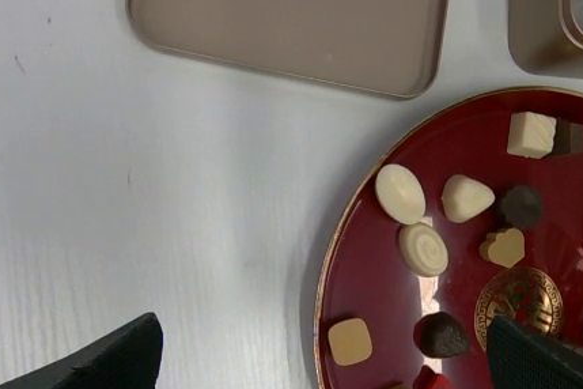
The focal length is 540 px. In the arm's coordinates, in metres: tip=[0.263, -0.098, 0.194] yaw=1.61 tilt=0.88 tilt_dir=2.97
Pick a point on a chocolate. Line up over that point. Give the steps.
Chocolate: at (442, 333)
Going straight down, the gripper lands at: (254, 287)
Error right in the picture ≈ 0.116 m
Error up in the picture ≈ -0.031 m
Picture right, in the arm's axes = (cos(yaw), sin(yaw)) = (cos(1.61), sin(1.61)) = (-0.039, 0.999)
Picture up, in the arm's axes = (-sin(yaw), cos(yaw)) = (-0.999, -0.039)
Move = error right · picture right + error up · picture up = 0.116 · (-0.039, 0.999) + (-0.031) · (-0.999, -0.039) = (0.026, 0.117) m
New position = tip + move = (0.263, -0.098) + (0.026, 0.117) = (0.289, 0.019) m
Distance to move = √(0.026² + 0.117²) = 0.120 m
Lined up already (within 0.02 m)? 0.120 ≥ 0.02, so no
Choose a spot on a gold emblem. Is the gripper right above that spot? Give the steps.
Gold emblem: at (518, 302)
Going straight down, the gripper lands at: (254, 287)
Error right in the picture ≈ 0.180 m
Error up in the picture ≈ -0.014 m
Picture right, in the arm's axes = (cos(yaw), sin(yaw)) = (cos(1.61), sin(1.61)) = (-0.039, 0.999)
Picture up, in the arm's axes = (-sin(yaw), cos(yaw)) = (-0.999, -0.039)
Move = error right · picture right + error up · picture up = 0.180 · (-0.039, 0.999) + (-0.014) · (-0.999, -0.039) = (0.007, 0.180) m
New position = tip + move = (0.263, -0.098) + (0.007, 0.180) = (0.270, 0.082) m
Distance to move = √(0.007² + 0.180²) = 0.180 m
Lined up (within 0.02 m)? 0.180 ≥ 0.02, so no
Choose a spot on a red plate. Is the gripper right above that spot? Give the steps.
Red plate: at (375, 275)
Going straight down, the gripper lands at: (254, 287)
Error right in the picture ≈ 0.075 m
Error up in the picture ≈ 0.007 m
Picture right, in the arm's axes = (cos(yaw), sin(yaw)) = (cos(1.61), sin(1.61)) = (-0.039, 0.999)
Picture up, in the arm's axes = (-sin(yaw), cos(yaw)) = (-0.999, -0.039)
Move = error right · picture right + error up · picture up = 0.075 · (-0.039, 0.999) + 0.007 · (-0.999, -0.039) = (-0.010, 0.075) m
New position = tip + move = (0.263, -0.098) + (-0.010, 0.075) = (0.253, -0.023) m
Distance to move = √((-0.010)² + 0.075²) = 0.076 m
Lined up (within 0.02 m)? 0.076 ≥ 0.02, so no
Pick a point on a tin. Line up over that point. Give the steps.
Tin: at (530, 17)
Going straight down, the gripper lands at: (254, 287)
Error right in the picture ≈ 0.170 m
Error up in the picture ≈ 0.168 m
Picture right, in the arm's axes = (cos(yaw), sin(yaw)) = (cos(1.61), sin(1.61)) = (-0.039, 0.999)
Picture up, in the arm's axes = (-sin(yaw), cos(yaw)) = (-0.999, -0.039)
Move = error right · picture right + error up · picture up = 0.170 · (-0.039, 0.999) + 0.168 · (-0.999, -0.039) = (-0.174, 0.163) m
New position = tip + move = (0.263, -0.098) + (-0.174, 0.163) = (0.089, 0.065) m
Distance to move = √((-0.174)² + 0.163²) = 0.238 m
Lined up already (within 0.02 m)? 0.238 ≥ 0.02, so no
